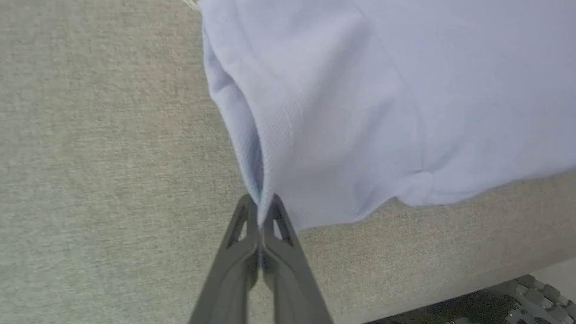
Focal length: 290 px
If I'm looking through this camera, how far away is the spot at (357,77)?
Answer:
approx. 6.6 in
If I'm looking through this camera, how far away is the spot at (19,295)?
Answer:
approx. 4.7 in
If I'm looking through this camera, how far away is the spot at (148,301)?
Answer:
approx. 5.4 in
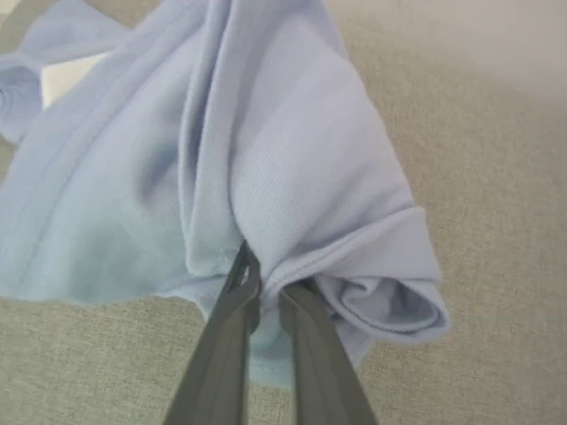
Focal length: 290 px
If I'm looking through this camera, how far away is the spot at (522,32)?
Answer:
approx. 11.5 in
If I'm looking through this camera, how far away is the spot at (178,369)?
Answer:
approx. 5.9 in
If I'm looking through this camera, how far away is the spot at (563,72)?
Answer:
approx. 12.6 in
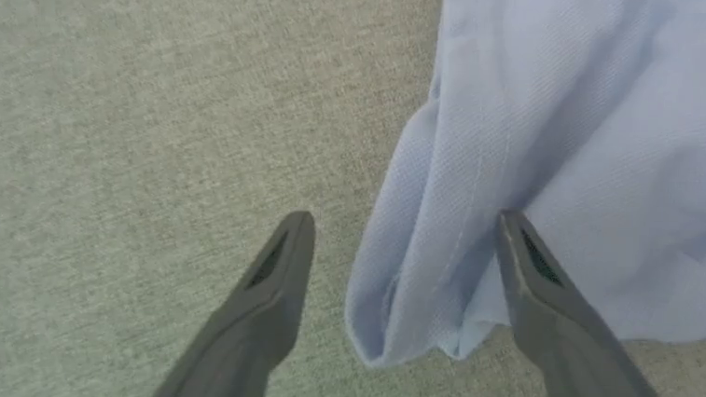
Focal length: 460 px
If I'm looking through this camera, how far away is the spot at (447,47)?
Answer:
approx. 4.7 in
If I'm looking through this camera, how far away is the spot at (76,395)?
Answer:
approx. 5.1 in
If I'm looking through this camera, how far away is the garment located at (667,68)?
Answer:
approx. 4.4 in
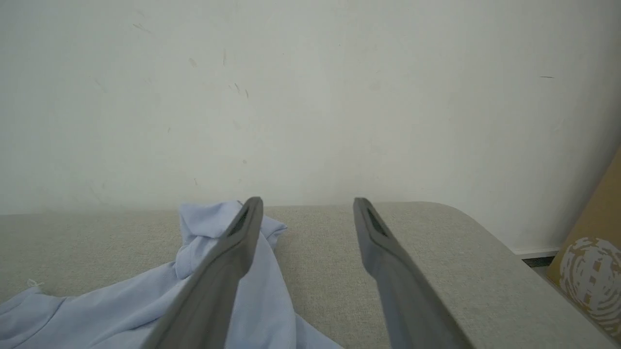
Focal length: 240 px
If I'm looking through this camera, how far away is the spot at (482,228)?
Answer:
approx. 15.8 in
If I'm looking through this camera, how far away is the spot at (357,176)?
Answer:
approx. 23.0 in
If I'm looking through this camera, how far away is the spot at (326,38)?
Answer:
approx. 17.7 in
